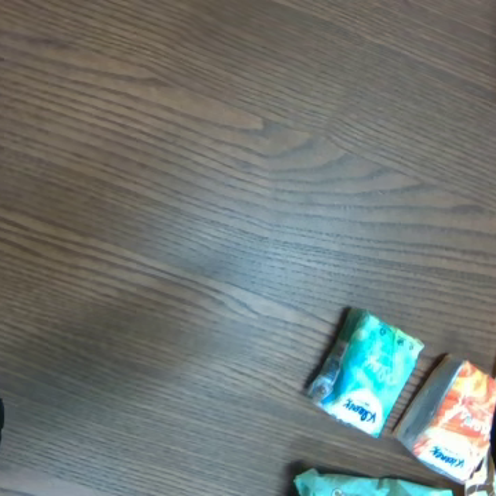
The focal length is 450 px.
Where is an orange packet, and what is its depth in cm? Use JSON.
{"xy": [442, 429], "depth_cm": 30.7}
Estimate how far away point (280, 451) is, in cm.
32.0
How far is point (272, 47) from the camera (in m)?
0.330
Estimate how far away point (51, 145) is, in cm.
30.7
